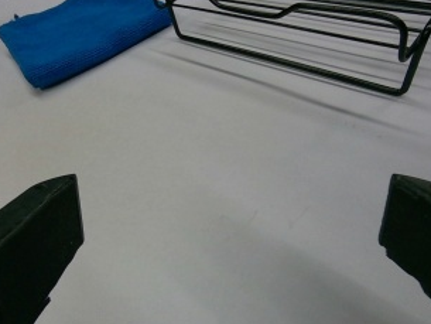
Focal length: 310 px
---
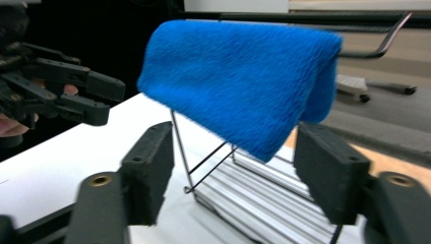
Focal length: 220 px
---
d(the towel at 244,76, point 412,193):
4.2 inches
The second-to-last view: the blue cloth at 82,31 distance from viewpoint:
12.5 inches
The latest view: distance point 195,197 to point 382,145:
52.3 inches
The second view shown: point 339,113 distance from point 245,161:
54.3 inches
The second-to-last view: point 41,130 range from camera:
9.5 inches
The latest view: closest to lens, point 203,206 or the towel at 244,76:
the towel at 244,76
